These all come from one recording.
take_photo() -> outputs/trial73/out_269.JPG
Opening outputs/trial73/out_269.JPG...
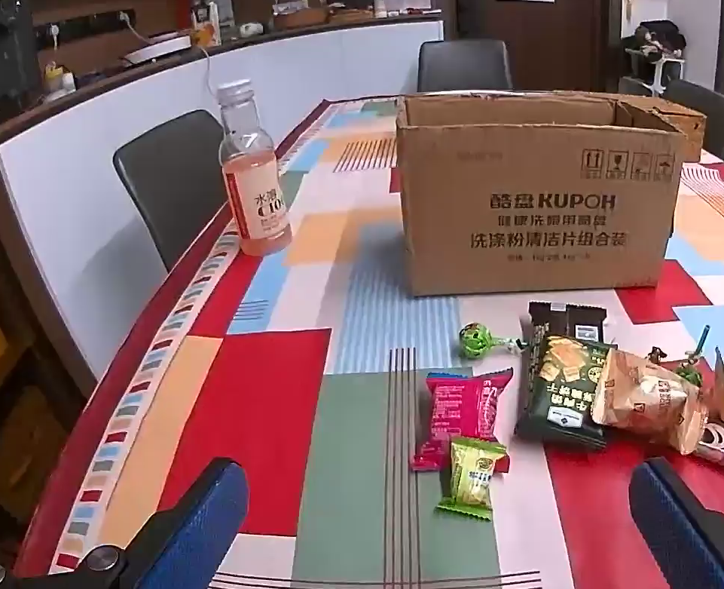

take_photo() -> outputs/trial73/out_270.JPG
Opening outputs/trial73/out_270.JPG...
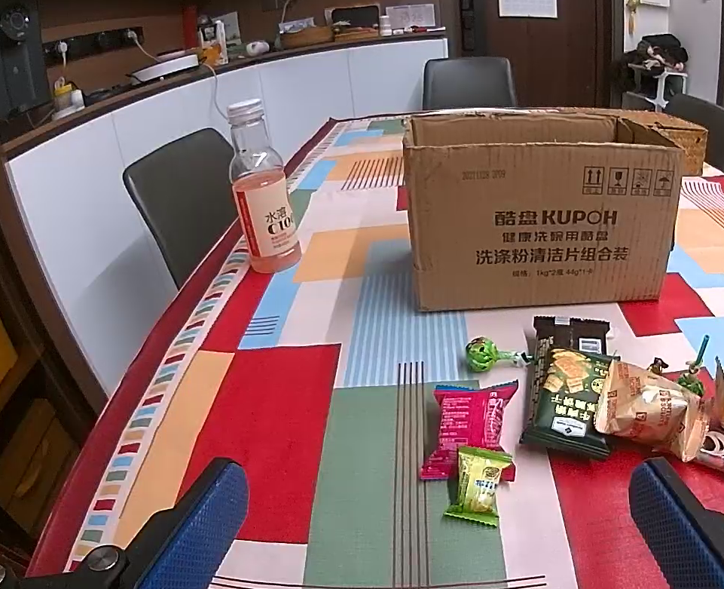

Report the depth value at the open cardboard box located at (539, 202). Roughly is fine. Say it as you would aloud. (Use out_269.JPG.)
Thirty-three centimetres

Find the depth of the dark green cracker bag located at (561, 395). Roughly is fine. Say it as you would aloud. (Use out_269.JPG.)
Twenty-five centimetres

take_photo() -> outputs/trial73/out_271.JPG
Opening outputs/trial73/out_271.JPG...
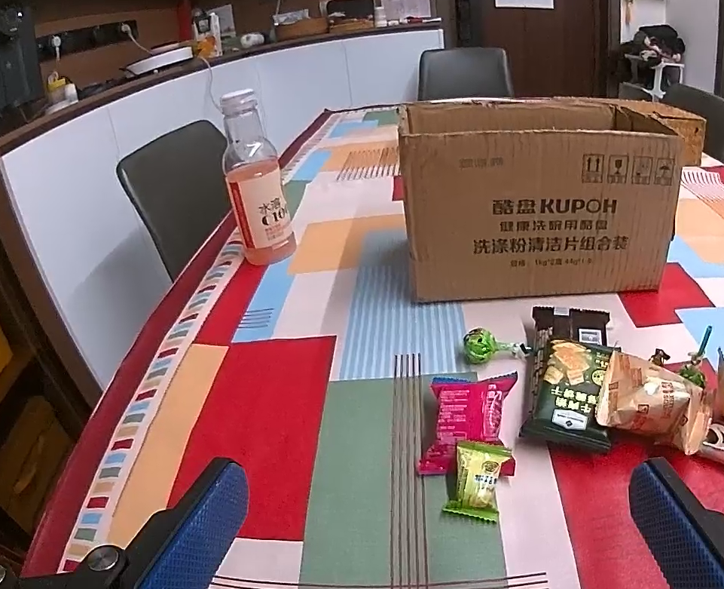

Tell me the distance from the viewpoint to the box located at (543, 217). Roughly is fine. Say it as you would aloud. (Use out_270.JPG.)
Thirty-four centimetres

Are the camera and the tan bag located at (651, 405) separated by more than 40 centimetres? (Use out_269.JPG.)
No

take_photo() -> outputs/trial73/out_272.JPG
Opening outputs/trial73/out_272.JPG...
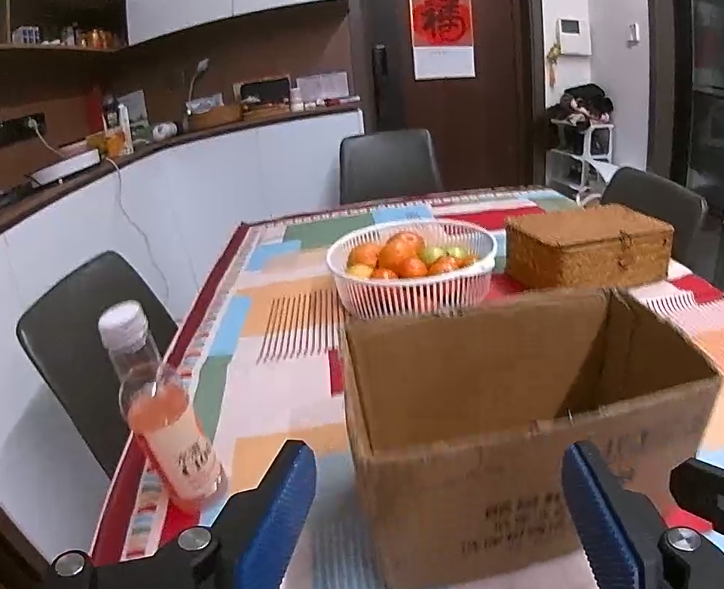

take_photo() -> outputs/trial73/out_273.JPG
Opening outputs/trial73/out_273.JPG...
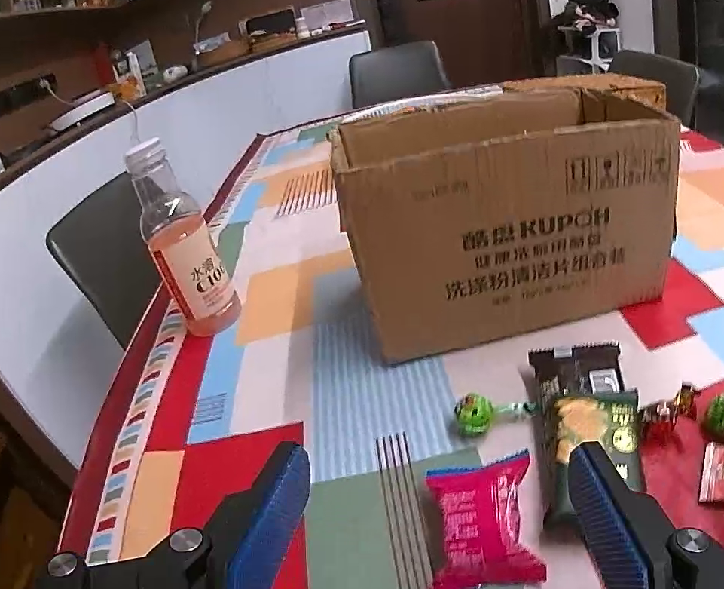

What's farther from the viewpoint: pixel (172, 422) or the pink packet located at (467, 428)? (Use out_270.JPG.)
Pixel (172, 422)

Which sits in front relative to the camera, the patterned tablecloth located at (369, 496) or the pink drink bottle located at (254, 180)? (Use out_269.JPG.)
The patterned tablecloth

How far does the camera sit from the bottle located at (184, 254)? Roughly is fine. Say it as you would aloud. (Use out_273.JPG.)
Forty centimetres

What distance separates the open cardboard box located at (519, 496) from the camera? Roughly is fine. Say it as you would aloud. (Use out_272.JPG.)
Twenty-four centimetres

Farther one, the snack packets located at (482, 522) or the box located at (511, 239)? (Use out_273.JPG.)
The box

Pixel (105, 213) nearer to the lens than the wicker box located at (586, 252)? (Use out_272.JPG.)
No

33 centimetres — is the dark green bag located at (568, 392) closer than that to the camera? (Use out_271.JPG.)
Yes

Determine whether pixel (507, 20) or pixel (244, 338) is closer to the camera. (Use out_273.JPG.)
Pixel (244, 338)

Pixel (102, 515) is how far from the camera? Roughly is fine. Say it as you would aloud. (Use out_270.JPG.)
Twenty-seven centimetres

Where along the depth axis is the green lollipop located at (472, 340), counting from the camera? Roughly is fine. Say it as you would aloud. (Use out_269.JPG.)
Thirty-two centimetres

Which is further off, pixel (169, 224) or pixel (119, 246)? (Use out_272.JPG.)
Pixel (169, 224)

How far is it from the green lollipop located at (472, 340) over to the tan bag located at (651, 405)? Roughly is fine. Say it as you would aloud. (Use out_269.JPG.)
Thirteen centimetres

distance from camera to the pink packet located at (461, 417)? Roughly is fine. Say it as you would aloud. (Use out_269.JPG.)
Twenty-five centimetres

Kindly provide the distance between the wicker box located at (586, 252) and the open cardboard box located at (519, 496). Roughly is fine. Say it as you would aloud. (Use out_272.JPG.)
Forty-five centimetres

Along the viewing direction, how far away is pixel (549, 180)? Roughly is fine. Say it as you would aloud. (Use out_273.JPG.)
Twenty-six centimetres

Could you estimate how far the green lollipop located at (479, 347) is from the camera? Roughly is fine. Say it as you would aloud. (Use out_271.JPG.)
Thirty-two centimetres

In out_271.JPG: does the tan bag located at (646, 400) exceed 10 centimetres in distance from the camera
Yes

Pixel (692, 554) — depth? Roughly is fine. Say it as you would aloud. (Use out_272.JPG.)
Six centimetres

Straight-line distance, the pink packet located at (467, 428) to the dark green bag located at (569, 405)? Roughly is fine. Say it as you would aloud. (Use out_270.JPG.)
Seven centimetres

